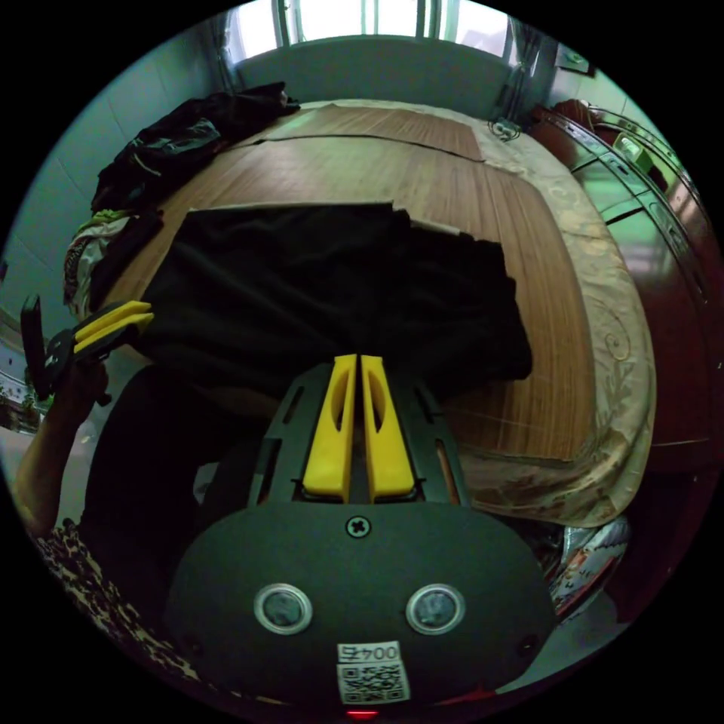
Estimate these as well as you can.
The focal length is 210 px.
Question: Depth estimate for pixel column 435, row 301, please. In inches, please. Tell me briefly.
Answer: Along the camera's viewing axis, pixel column 435, row 301 is 8in out.

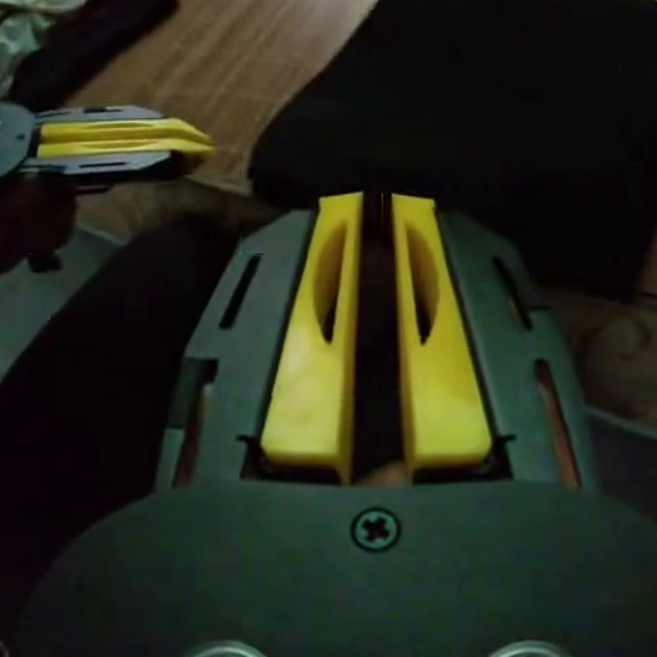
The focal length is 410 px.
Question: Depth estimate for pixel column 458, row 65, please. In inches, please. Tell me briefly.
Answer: Along the camera's viewing axis, pixel column 458, row 65 is 10in out.

